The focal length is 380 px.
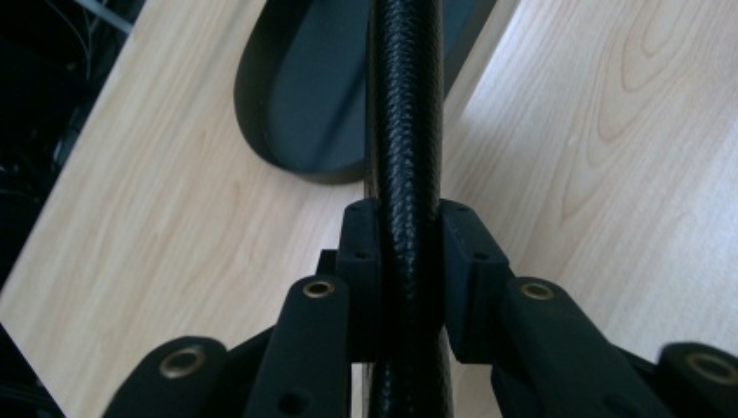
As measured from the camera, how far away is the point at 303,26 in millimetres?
301

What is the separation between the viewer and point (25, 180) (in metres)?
1.319

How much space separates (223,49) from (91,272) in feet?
0.794

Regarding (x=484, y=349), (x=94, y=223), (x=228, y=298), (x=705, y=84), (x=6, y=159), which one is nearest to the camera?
(x=484, y=349)

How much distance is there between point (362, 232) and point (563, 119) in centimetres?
17.3

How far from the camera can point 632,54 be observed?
0.666ft

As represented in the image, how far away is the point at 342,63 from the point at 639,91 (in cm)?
18.9

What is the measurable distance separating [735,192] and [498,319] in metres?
0.179

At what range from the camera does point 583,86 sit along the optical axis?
0.210 m

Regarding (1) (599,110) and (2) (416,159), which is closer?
(2) (416,159)

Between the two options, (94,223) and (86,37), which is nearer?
(94,223)

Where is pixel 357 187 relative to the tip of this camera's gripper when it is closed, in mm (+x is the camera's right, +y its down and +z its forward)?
(-17, -22, 143)

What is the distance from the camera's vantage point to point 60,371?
0.344 metres

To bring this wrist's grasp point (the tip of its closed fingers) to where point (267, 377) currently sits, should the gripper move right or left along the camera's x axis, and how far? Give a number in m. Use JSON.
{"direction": "left", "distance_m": 0.024}

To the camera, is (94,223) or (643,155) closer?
(643,155)

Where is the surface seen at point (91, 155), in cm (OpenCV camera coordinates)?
(-28.8, -5.5, 38.8)

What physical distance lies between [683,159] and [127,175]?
0.423 metres

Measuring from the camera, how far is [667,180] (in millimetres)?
186

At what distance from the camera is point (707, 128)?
0.184 m

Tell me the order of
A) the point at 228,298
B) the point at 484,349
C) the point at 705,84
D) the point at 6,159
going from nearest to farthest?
the point at 484,349 → the point at 705,84 → the point at 228,298 → the point at 6,159

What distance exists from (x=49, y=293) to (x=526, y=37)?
477mm

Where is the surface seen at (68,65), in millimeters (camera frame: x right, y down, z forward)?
(-1143, -548, 1425)

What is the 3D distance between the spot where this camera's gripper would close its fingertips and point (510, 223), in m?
0.121

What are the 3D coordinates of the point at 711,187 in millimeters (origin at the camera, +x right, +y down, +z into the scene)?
(163, -11, 179)

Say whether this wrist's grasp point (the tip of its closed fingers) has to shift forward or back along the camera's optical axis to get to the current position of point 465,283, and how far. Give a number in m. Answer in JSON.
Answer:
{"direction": "back", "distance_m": 0.036}

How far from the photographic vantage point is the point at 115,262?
1.120 ft

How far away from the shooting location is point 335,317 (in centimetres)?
6.5
